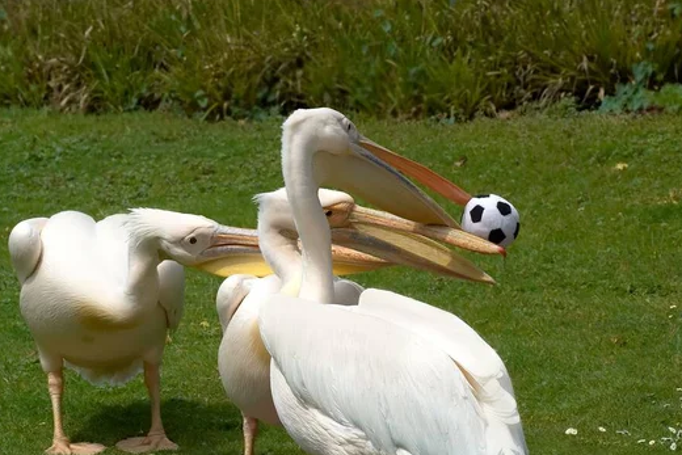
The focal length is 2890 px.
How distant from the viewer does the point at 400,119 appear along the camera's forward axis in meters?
21.1

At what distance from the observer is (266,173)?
19285 millimetres

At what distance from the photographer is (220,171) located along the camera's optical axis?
1966 cm

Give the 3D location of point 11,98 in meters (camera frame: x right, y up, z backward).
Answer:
(-2.72, 1.06, -23.88)

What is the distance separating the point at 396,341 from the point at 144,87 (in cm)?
1468

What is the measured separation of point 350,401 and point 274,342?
60 centimetres

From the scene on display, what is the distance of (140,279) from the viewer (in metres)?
11.6

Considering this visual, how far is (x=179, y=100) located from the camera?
22994 mm

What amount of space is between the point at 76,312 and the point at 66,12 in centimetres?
1311

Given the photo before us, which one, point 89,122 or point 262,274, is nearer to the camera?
point 262,274

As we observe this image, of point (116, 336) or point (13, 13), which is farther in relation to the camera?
point (13, 13)

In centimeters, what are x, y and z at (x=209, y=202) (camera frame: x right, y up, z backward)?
(-84, 16, -1851)

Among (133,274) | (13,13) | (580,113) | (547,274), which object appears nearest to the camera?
(133,274)

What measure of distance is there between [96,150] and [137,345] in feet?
30.1

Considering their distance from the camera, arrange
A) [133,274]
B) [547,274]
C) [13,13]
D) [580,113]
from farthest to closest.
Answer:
[13,13], [580,113], [547,274], [133,274]

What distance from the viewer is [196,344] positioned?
14.5 m

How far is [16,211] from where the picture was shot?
748 inches

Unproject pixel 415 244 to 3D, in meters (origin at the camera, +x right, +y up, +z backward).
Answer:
(0.27, -0.06, -10.72)

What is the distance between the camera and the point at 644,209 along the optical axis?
55.1ft

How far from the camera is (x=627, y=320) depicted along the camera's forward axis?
46.3 ft

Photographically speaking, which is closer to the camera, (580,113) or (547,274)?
(547,274)

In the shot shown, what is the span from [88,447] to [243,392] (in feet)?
5.09

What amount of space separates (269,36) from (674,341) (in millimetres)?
9800
